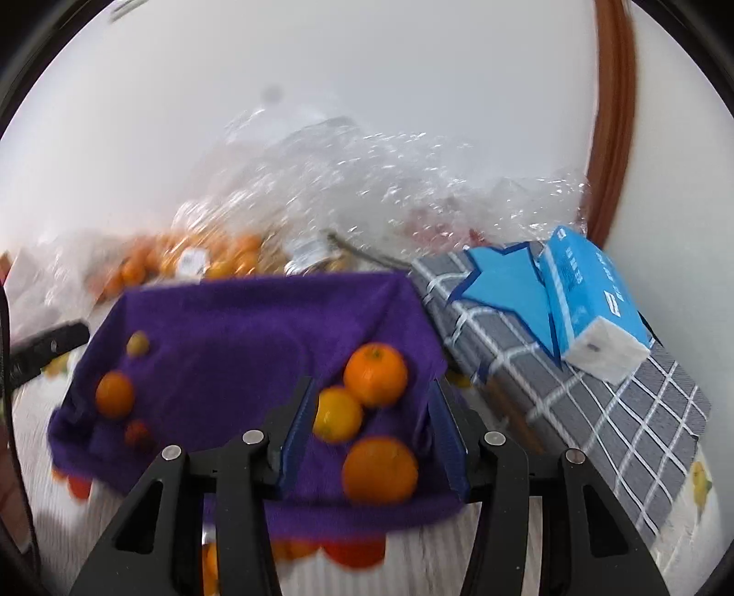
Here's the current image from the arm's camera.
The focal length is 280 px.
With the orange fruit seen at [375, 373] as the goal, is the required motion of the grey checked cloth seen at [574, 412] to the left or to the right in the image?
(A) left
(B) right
(A)
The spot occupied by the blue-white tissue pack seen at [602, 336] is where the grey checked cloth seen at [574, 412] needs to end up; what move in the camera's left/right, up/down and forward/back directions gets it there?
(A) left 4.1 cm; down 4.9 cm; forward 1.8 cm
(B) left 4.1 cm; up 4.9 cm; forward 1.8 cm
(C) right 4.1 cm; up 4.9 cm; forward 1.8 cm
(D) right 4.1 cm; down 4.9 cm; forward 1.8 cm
(C)
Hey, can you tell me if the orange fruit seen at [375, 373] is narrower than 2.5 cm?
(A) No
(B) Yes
(A)
